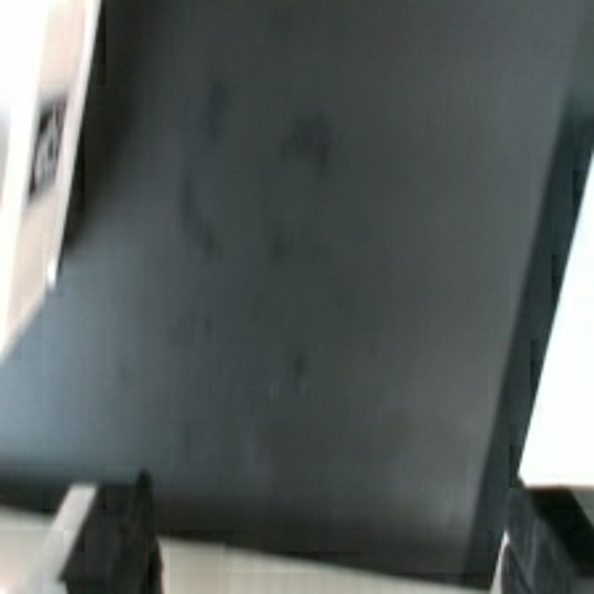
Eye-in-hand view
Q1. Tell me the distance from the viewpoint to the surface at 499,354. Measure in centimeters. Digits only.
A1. 20.9

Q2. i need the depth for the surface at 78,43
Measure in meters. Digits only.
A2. 0.156

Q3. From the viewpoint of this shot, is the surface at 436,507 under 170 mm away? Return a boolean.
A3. False

